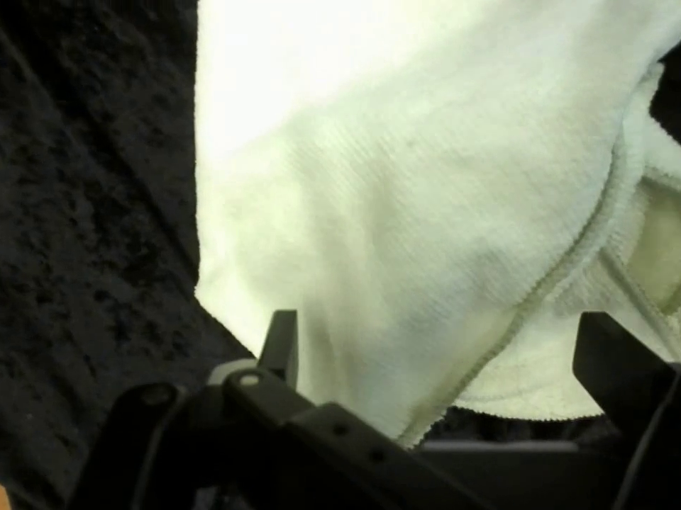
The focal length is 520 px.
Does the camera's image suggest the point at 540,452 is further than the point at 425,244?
No

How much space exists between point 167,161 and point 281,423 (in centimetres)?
16.7

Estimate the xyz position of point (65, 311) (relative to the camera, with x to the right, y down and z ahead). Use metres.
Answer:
(-0.136, 0.028, 0.257)

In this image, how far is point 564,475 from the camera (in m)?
0.089

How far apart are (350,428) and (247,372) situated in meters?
0.034

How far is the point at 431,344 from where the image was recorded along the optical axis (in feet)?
0.485

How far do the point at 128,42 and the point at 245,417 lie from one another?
0.586 ft

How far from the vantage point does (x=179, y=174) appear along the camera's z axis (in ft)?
0.756

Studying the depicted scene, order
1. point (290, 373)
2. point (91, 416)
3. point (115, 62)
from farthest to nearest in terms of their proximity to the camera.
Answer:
point (91, 416) > point (115, 62) > point (290, 373)

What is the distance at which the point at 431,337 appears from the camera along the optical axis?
14.7 centimetres

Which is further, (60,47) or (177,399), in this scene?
(60,47)

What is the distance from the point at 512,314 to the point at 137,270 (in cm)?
17.6

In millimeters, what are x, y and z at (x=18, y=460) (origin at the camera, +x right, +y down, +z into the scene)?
(-172, 110, 278)

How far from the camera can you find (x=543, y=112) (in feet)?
0.434

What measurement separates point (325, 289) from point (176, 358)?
0.132 meters

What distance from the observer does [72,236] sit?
0.246m

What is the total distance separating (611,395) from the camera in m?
0.139

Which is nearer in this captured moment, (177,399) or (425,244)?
(177,399)

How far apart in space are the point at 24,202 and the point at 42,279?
0.038 m

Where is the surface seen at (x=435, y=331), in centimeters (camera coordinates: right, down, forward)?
(2.7, 2.2, 14.6)

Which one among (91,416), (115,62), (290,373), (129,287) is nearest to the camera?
(290,373)

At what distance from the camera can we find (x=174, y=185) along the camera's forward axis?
0.232 m

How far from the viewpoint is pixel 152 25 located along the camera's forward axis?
0.699ft
